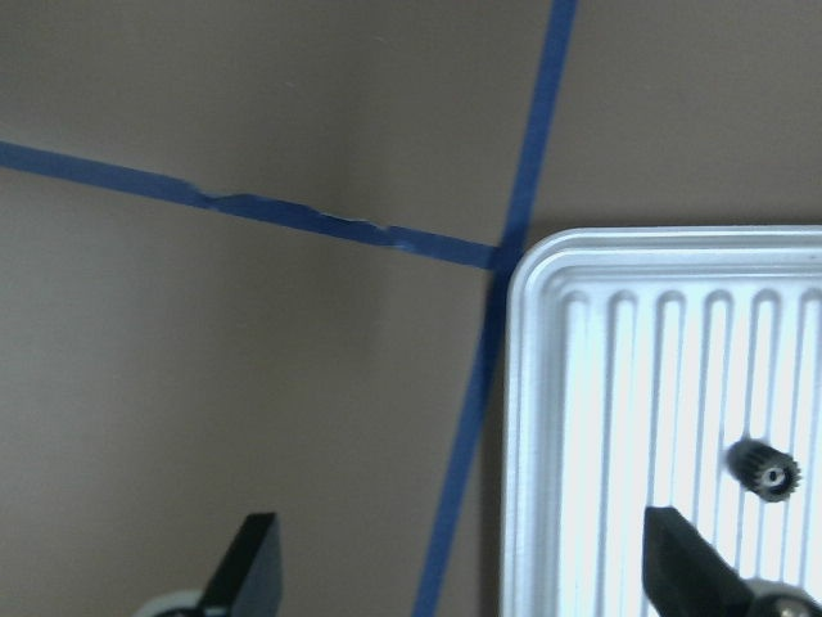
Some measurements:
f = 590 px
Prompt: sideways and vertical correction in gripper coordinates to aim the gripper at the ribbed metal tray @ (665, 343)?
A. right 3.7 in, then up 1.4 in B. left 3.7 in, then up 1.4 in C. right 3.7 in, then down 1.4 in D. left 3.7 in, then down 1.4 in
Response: A

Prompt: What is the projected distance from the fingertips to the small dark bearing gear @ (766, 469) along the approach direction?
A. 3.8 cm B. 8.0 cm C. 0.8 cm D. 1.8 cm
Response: B

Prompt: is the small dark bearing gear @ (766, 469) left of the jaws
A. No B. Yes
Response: A

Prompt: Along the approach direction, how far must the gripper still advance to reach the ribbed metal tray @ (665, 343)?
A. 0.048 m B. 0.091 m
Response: B

